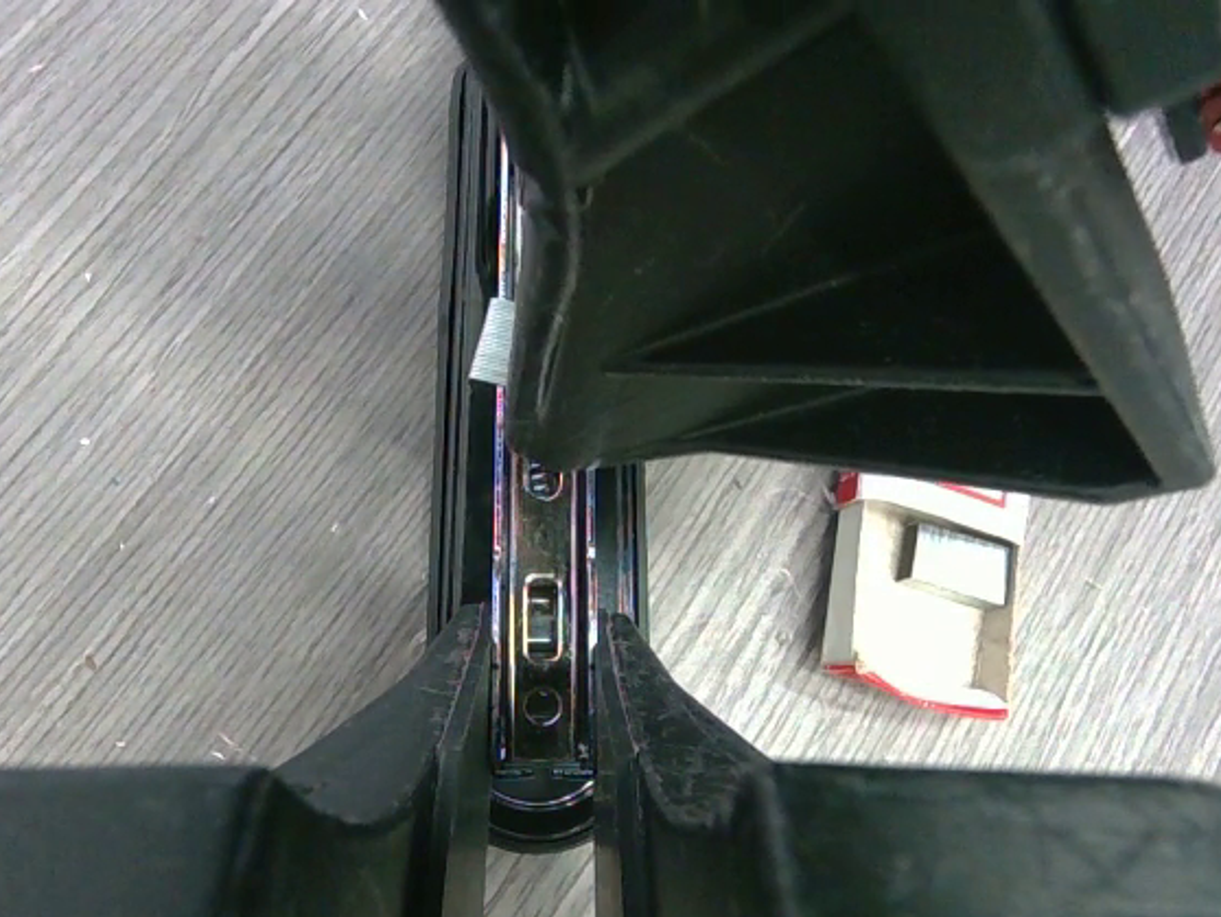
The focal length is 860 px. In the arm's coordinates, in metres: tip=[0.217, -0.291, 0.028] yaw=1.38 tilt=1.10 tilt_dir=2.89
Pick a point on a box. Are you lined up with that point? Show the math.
Box: at (922, 602)
Where the gripper would land, going straight down: (536, 625)
Error right in the image ≈ 0.080 m
Error up in the image ≈ 0.008 m
Image right, in the arm's axes = (cos(yaw), sin(yaw)) = (cos(1.38), sin(1.38)) = (0.190, 0.982)
Image up, in the arm's axes = (-sin(yaw), cos(yaw)) = (-0.982, 0.190)
Move = error right * image right + error up * image up = 0.080 * (0.190, 0.982) + 0.008 * (-0.982, 0.190) = (0.007, 0.080) m
Goal = tip + move = (0.217, -0.291) + (0.007, 0.080) = (0.224, -0.211) m
Length of the move = sqrt(0.007^2 + 0.080^2) = 0.080 m
Lined up (within 0.02 m)? 0.080 >= 0.02, so no
